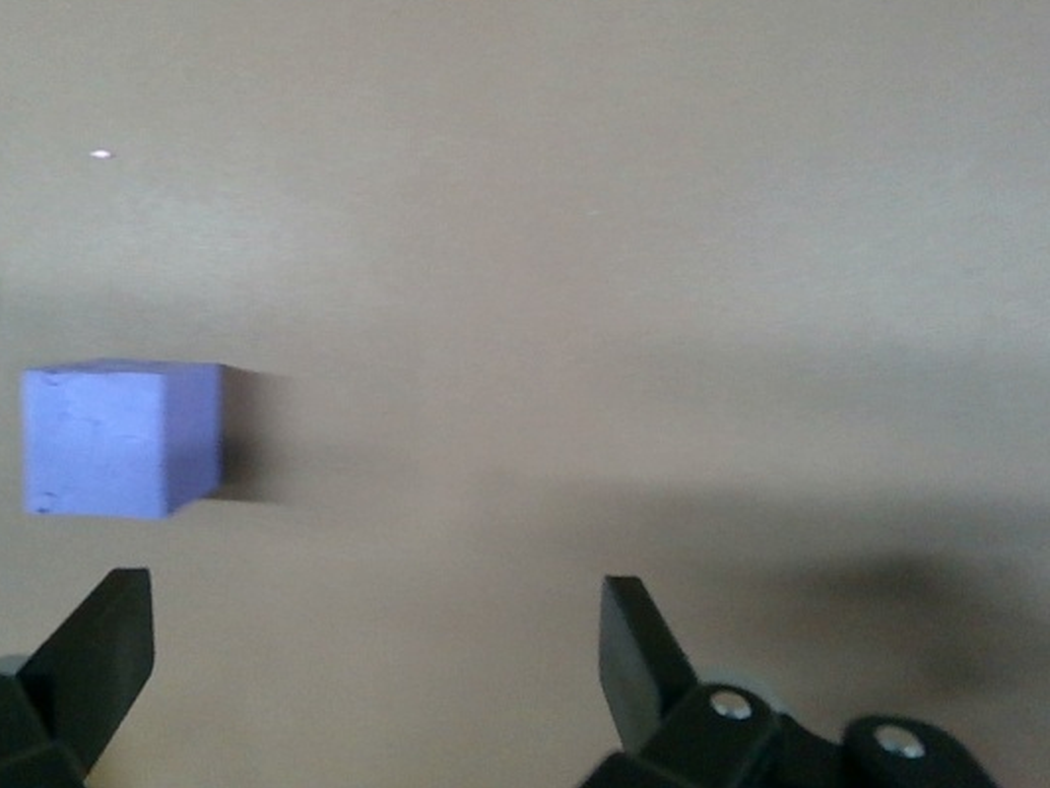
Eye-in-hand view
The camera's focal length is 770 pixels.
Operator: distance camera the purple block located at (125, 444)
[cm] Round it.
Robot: 31
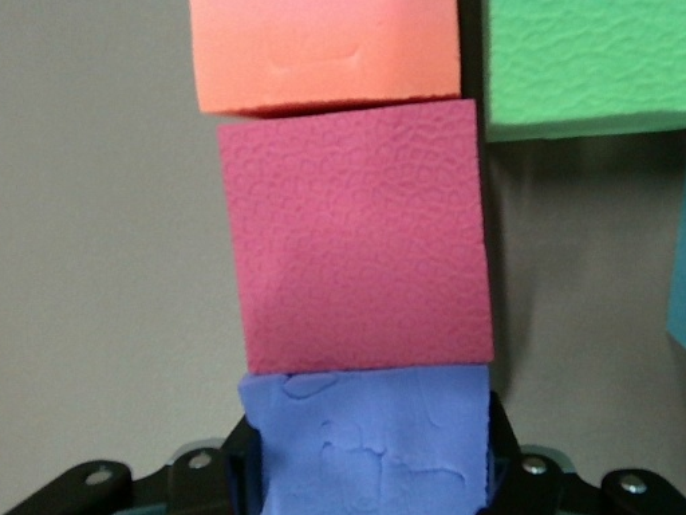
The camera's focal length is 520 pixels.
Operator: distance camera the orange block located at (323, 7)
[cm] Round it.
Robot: 11
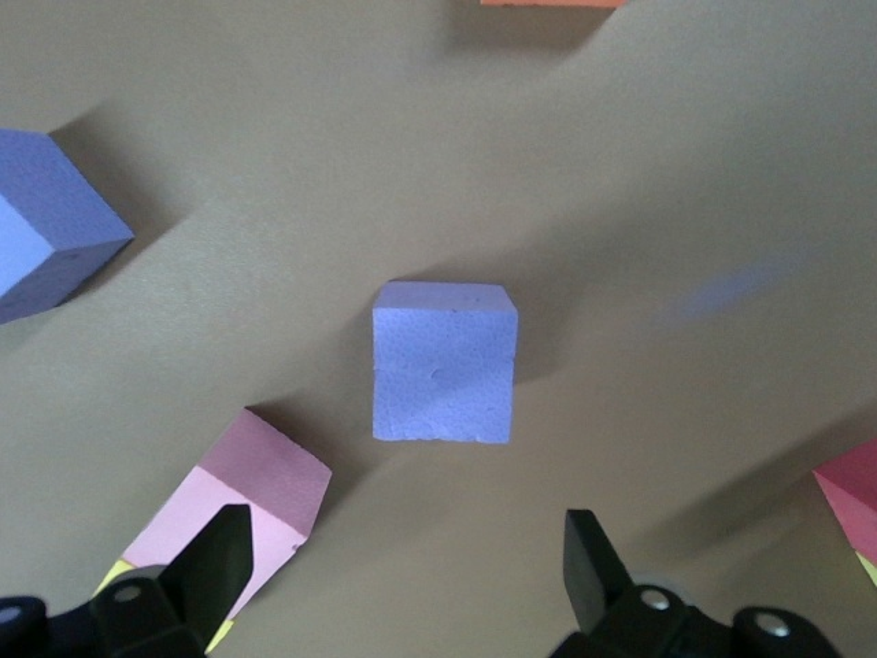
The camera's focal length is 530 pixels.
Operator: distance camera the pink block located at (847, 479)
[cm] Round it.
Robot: 29
